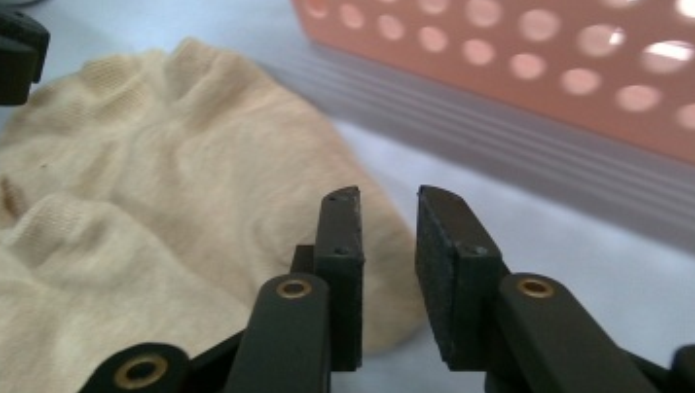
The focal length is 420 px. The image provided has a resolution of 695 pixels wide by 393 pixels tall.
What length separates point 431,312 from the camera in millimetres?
86

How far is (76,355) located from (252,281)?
46mm

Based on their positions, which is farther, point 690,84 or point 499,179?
point 499,179

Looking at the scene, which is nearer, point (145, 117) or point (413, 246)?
point (413, 246)

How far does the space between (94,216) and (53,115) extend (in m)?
0.069

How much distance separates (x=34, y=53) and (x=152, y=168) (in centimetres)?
5.8

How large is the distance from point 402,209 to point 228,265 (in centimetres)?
5.3

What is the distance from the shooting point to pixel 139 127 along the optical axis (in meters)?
0.160

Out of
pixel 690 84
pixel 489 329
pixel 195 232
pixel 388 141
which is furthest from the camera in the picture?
pixel 388 141

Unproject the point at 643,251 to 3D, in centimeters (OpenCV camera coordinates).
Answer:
(8.3, 1.6, 11.6)

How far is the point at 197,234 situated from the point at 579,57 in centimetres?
11.7

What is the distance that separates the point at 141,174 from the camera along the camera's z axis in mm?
139

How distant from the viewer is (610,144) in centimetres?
13.1

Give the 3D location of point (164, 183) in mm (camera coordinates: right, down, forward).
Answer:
(-59, -4, 137)

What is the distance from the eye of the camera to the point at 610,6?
0.095m

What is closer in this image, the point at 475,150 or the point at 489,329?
the point at 489,329

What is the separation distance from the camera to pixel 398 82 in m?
0.157

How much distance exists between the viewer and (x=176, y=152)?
0.146 metres

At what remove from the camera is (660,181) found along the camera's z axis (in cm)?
12.4

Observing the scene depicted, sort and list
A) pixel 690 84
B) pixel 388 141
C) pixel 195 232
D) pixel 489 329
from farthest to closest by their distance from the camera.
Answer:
pixel 388 141 > pixel 195 232 > pixel 690 84 > pixel 489 329

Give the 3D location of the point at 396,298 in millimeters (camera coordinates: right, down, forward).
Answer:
(12, 24, 101)

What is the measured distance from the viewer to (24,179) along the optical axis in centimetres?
15.5
